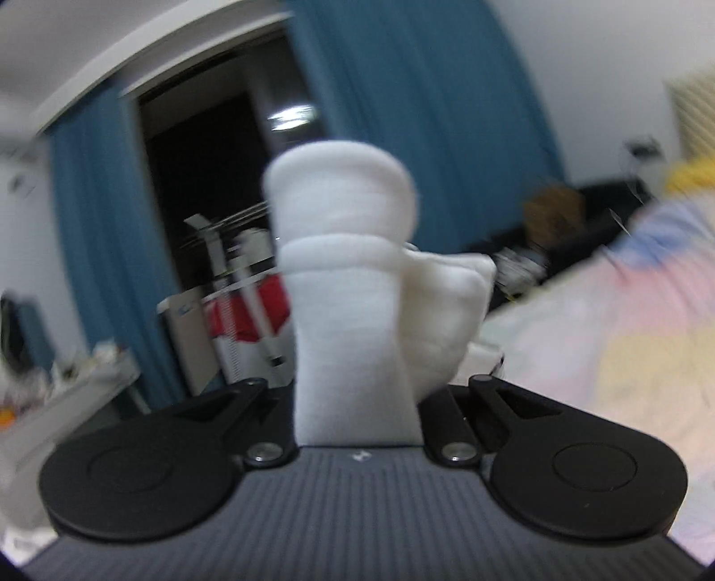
Tell me if pixel column 169, row 330 is farther away than pixel column 537, row 217. (yes/no)

no

Tell me if pixel column 590, row 103 is farther away than pixel column 496, row 27. (yes/no)

no

Depth estimate for pixel column 443, row 85, please.

about 155 cm

please estimate depth for pixel column 561, row 230

about 146 cm

Please tell me the depth of pixel column 330, row 126 as seen from the camera.

about 153 cm

What is the distance between pixel column 443, row 85 and pixel column 169, row 330, measured point to point?

about 173 cm

From pixel column 496, row 27, how far is pixel column 537, row 217?

about 125 cm

